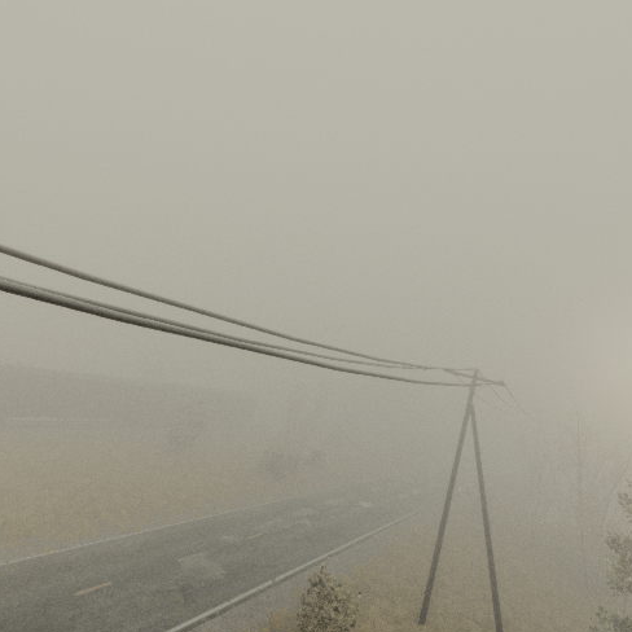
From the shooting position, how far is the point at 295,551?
24671mm

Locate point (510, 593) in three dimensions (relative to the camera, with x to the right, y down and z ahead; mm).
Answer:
(11895, 17041, 26495)

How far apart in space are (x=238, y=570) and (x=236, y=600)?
2424 mm

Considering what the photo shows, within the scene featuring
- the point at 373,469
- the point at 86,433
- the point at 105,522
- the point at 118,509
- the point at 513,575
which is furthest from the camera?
the point at 373,469

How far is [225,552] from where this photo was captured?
2238cm

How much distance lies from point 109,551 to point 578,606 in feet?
89.3

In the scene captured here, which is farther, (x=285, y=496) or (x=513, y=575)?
(x=285, y=496)

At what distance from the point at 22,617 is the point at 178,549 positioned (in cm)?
788

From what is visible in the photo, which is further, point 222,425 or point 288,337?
point 222,425

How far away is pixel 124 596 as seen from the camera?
55.0ft

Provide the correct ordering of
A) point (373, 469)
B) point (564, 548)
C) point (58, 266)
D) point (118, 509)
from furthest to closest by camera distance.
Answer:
point (373, 469) > point (564, 548) > point (118, 509) > point (58, 266)

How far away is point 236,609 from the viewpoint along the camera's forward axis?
18.1 metres

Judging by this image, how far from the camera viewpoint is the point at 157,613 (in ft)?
53.4

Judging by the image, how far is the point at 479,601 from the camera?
23899 mm

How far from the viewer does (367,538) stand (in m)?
29.8

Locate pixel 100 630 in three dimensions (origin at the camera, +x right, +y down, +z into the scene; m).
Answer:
(-7.49, 10.88, 14.68)

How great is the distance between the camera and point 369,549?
28052mm

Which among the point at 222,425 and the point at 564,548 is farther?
the point at 222,425
